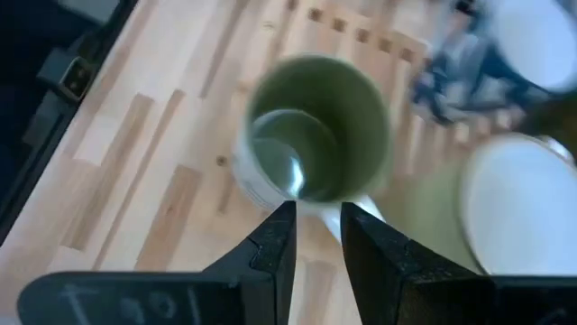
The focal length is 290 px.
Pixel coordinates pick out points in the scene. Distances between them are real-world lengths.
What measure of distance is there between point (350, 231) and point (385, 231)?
0.044 ft

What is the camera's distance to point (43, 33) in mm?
386

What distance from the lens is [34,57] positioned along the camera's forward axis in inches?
14.84

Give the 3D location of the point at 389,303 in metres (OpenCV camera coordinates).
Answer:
(0.022, 0.031, 0.064)

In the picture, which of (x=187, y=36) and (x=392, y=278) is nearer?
(x=392, y=278)

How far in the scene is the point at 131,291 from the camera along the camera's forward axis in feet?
0.11

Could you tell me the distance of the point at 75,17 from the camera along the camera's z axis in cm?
40.4

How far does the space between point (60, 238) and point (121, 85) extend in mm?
215

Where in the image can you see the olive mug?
(310, 135)

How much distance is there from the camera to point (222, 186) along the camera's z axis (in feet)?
1.37

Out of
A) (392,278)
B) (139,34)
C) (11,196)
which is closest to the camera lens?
(392,278)

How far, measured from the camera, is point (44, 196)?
14.04 inches

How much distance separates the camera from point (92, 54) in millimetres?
397

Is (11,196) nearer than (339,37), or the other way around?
(11,196)

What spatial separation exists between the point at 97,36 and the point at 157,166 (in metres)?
0.20

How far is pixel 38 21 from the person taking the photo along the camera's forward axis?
39.0 centimetres

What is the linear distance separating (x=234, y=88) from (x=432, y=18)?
407mm

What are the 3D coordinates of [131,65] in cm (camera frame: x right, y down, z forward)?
(-23.3, -14.5, 42.1)
